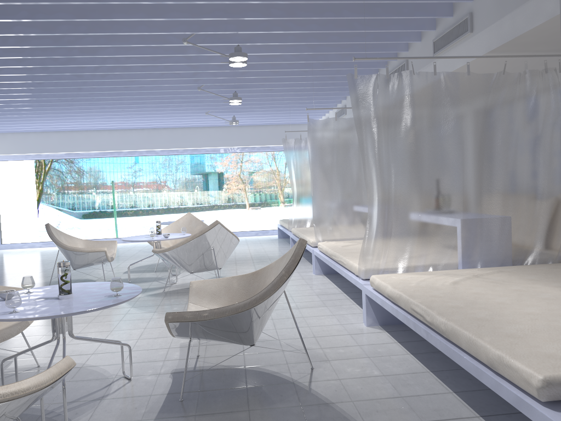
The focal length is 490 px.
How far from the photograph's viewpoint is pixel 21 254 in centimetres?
929

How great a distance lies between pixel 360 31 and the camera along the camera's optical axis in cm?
447

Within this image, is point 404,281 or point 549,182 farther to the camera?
point 549,182

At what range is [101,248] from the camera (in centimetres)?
544

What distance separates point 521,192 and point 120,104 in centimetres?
606

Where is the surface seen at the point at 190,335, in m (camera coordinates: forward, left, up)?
(2.46, 0.45, -0.63)

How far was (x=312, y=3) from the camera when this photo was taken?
4.04 metres

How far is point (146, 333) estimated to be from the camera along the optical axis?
3657 mm

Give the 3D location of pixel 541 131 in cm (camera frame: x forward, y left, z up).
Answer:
(372, -200, 60)

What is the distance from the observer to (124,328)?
3.82 metres

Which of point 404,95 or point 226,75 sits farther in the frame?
point 226,75

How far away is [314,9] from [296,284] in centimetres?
275

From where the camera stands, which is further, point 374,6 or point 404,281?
point 374,6

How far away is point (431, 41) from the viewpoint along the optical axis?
462 centimetres

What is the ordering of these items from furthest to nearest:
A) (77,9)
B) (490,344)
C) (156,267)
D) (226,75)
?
1. (156,267)
2. (226,75)
3. (77,9)
4. (490,344)

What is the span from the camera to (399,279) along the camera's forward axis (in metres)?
3.27

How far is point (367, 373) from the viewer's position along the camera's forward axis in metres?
2.70

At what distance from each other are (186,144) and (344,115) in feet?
13.0

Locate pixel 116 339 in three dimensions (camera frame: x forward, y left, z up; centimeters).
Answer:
(355, 120, -94)

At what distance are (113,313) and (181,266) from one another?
89 cm

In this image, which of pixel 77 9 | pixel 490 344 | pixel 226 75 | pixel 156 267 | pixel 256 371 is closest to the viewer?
pixel 490 344

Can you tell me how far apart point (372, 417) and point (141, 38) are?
12.8 feet

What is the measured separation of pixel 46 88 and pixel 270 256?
3943 millimetres
